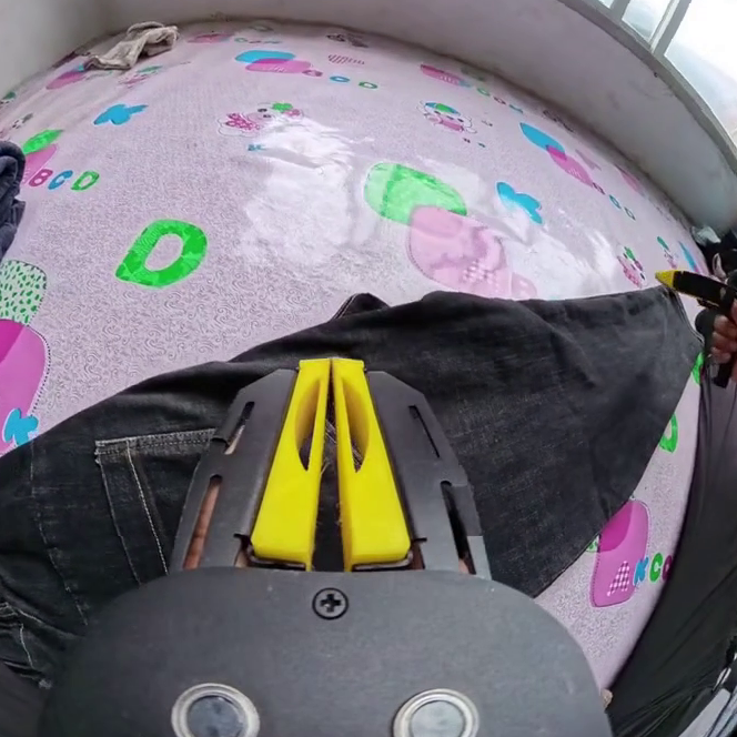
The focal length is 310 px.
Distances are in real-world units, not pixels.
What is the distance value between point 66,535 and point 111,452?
56 mm

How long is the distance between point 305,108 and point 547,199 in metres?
0.334

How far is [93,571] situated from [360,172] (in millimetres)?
367

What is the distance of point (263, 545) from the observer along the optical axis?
0.195 ft

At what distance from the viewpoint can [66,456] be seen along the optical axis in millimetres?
111

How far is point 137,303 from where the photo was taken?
17.3 cm

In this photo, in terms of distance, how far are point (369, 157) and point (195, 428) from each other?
303 millimetres

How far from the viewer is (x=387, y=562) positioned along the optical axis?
0.062 metres

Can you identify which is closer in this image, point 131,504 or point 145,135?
point 131,504

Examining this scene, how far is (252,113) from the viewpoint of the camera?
0.916 ft

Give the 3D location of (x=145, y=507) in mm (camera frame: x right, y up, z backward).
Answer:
(-111, -72, -123)

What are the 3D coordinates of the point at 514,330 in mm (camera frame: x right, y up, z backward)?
(106, 27, -214)

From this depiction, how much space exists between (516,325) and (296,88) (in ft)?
1.399

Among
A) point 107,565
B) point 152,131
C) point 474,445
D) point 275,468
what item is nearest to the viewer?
point 275,468

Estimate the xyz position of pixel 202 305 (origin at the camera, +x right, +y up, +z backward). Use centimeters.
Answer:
(-10.8, 4.2, -18.4)

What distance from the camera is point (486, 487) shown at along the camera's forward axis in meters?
0.176

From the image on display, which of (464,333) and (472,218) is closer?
(464,333)

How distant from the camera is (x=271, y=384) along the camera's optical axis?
102 mm

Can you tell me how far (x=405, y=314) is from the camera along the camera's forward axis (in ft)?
0.620

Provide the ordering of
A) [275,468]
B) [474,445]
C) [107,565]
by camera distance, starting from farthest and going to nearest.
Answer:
[474,445] > [107,565] > [275,468]

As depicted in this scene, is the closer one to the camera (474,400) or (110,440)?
(110,440)

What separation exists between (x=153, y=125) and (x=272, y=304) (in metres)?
0.308

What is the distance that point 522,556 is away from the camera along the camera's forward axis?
0.164m
